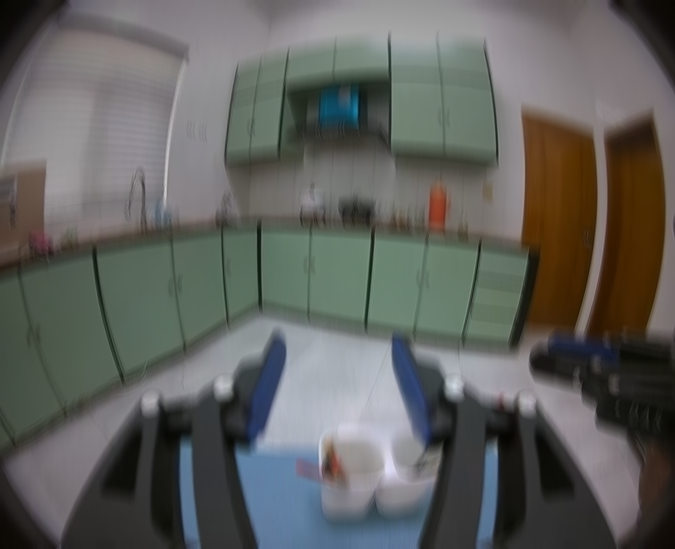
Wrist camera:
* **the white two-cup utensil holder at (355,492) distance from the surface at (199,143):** 2.4 m
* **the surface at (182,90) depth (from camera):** 1.4 m
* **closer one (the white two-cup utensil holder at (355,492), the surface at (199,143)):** the white two-cup utensil holder at (355,492)
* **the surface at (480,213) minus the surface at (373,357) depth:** 0.3 m
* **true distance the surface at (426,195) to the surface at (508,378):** 1.6 m
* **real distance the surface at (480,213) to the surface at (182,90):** 2.7 m
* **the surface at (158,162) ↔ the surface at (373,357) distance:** 2.1 m
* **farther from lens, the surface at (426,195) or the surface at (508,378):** the surface at (426,195)
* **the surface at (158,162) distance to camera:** 1.4 m
